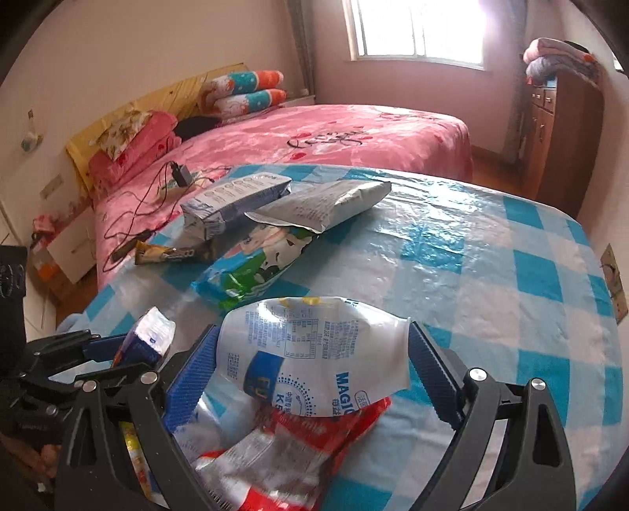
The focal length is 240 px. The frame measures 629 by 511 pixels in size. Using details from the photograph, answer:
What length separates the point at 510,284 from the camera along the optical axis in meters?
0.156

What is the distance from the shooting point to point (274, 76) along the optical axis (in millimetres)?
1663

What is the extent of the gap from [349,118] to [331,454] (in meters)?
1.253

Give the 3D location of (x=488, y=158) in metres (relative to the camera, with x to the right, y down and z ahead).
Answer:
(1.593, -0.946, 1.690)

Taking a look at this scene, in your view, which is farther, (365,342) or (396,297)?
(396,297)

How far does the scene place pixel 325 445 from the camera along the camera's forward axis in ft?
0.298

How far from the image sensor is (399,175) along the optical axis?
31.3 cm

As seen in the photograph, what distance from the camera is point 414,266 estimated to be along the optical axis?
0.192 m

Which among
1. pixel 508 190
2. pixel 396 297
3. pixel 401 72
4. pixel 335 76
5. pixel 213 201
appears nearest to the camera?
pixel 396 297

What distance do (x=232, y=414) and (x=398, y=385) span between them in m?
0.104

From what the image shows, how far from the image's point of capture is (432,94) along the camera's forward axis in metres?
1.710

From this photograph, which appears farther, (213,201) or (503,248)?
(213,201)

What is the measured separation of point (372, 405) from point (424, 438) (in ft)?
0.134

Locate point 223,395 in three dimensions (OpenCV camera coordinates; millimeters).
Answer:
(-62, 90, 134)

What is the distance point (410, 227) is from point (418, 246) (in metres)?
0.030

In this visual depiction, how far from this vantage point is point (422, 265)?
0.627ft

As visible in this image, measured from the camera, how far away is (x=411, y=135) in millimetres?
741

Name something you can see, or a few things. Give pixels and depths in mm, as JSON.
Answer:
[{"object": "bed", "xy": [354, 134], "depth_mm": 798}, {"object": "white pouch", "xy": [315, 354], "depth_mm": 101}]
